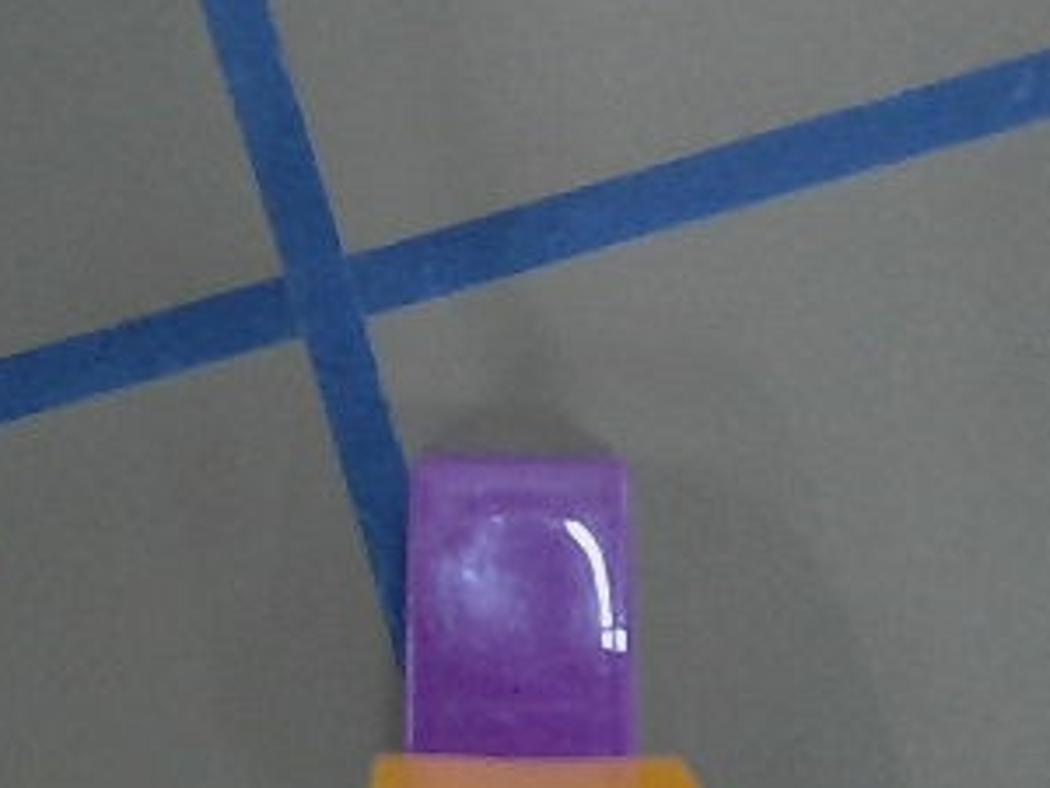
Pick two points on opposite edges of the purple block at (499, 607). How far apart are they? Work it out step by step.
Real span ≈ 3.1 cm
Edge pixels: (407, 607), (631, 607)
Span in pixels = 631 - 407 = 224 px
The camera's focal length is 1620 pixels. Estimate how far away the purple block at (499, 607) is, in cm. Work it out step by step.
Distance from the camera = focal length × real span / span in pixels = 1620 × 3.1 / 224 = 22.4 cm
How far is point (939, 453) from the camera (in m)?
0.245
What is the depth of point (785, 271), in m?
0.246
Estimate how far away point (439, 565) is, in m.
0.223
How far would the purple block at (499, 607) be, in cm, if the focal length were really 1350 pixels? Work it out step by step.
Distance from the camera = focal length × real span / span in pixels = 1350 × 3.1 / 224 = 18.7 cm
